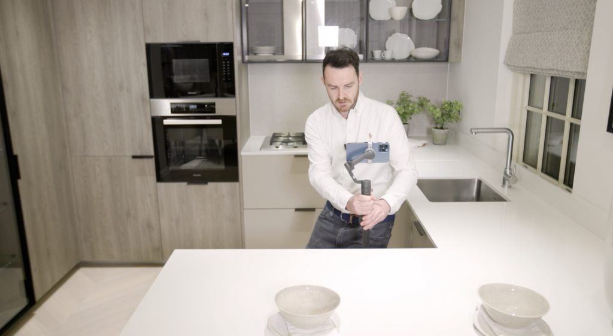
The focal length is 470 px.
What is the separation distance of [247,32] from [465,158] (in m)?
1.77

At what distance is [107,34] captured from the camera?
3.09 meters

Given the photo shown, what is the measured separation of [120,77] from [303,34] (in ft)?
4.27

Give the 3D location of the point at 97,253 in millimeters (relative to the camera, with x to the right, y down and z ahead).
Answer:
(-1560, 636, 3494)

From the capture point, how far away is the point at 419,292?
136cm

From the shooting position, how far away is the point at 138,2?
3.04 m

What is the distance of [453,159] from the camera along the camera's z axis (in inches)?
123

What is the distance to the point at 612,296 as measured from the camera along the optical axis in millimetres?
1203

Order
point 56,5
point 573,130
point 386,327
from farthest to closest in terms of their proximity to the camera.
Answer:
point 56,5 → point 573,130 → point 386,327

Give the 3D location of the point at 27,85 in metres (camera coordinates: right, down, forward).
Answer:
(-1.67, -0.50, 2.81)

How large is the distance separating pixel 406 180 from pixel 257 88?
2.09m

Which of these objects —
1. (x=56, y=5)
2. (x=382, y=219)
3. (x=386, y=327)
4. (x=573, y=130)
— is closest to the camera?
(x=386, y=327)

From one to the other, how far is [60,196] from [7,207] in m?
0.52

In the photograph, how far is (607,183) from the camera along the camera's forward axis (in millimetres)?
1826

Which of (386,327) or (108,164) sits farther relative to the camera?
(108,164)

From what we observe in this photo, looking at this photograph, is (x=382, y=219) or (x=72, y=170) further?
(x=72, y=170)

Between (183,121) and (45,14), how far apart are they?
1088mm

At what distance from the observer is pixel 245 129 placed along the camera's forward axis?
11.5 ft

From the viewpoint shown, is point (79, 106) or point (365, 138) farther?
point (79, 106)

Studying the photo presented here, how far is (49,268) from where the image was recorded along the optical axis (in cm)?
305

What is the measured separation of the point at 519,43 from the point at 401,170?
1.12m

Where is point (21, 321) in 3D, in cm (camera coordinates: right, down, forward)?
(-170, 92, 280)

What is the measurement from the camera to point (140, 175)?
10.9 ft
